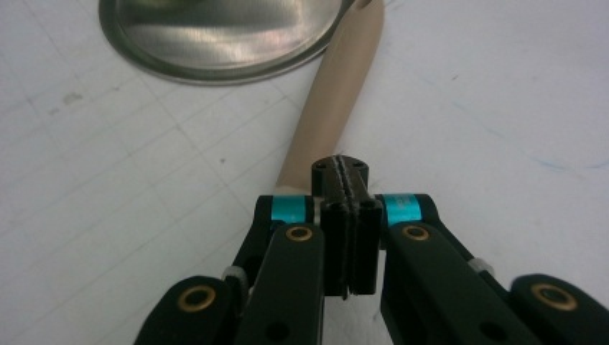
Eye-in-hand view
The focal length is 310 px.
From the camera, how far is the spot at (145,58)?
That's 16cm.

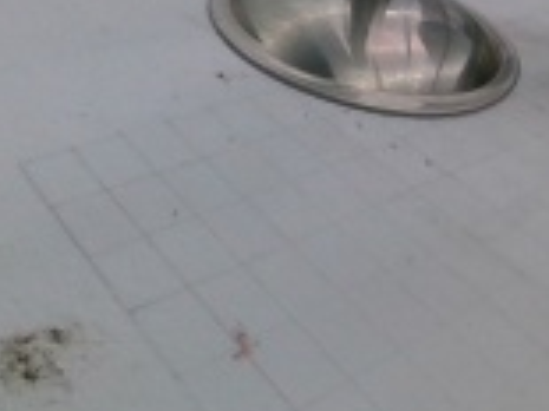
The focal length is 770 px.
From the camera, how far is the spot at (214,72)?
That's 32cm.

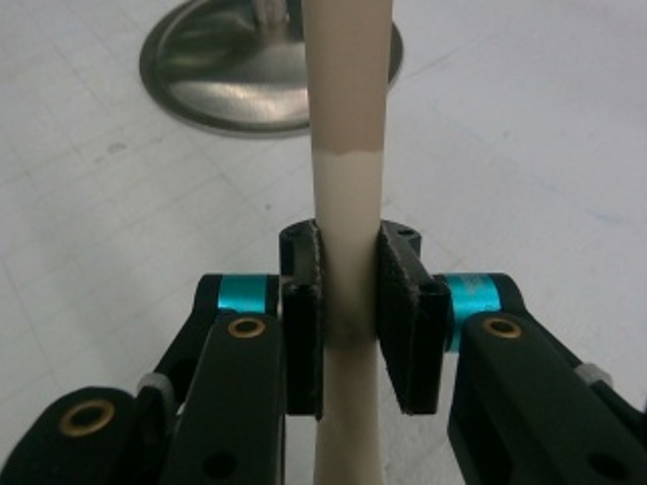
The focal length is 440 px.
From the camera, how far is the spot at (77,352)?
That's 15cm.

